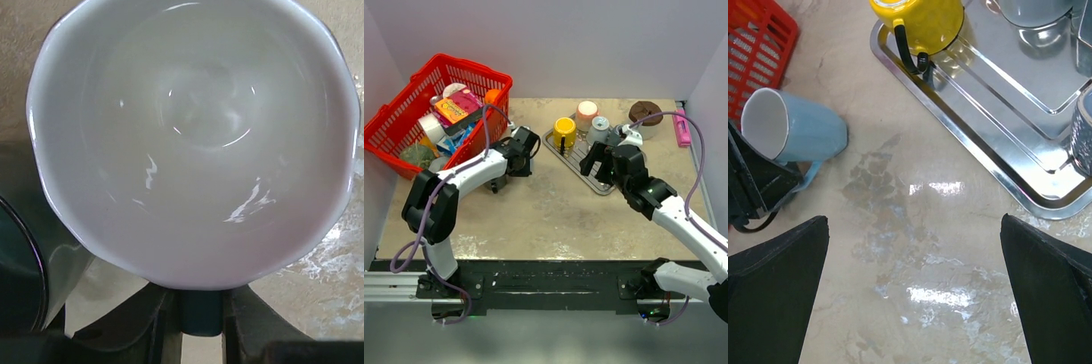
[INFO] forward distance from the jaw tips along the approach axis to the mug located at (190,134) (inches): 0.5
